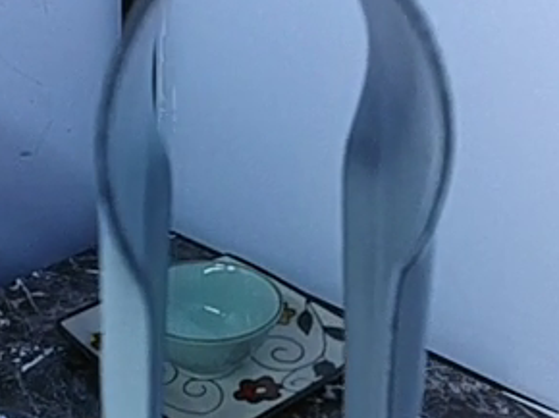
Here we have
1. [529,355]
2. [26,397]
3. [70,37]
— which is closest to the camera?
[26,397]

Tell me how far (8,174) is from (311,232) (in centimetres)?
32.7

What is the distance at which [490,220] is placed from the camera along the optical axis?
0.545m

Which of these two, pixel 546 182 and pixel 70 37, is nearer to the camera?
pixel 546 182

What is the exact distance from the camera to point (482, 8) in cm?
50.0

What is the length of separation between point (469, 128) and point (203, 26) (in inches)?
12.23

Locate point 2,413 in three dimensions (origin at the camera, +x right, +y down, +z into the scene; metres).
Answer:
(-0.215, 0.155, 0.463)

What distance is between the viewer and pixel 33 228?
0.708 meters

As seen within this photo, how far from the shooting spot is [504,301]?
555 millimetres

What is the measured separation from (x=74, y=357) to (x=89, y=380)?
3.8 centimetres

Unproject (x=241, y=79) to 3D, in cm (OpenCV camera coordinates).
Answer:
(-3.8, -13.4, 67.8)

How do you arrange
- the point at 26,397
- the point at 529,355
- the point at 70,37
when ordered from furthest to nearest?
the point at 70,37, the point at 529,355, the point at 26,397

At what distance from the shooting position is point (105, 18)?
2.324 ft

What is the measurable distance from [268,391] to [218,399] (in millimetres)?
40

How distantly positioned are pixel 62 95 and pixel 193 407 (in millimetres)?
391

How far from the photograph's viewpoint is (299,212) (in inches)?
26.60

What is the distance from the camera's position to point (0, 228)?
67.4cm

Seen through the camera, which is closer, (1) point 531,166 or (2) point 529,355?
(1) point 531,166

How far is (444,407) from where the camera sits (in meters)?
0.514

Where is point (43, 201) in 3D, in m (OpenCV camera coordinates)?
(-0.264, -0.012, 0.711)

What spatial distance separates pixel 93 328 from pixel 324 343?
0.666 ft

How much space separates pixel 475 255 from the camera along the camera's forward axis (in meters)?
0.562

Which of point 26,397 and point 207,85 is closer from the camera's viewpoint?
point 26,397
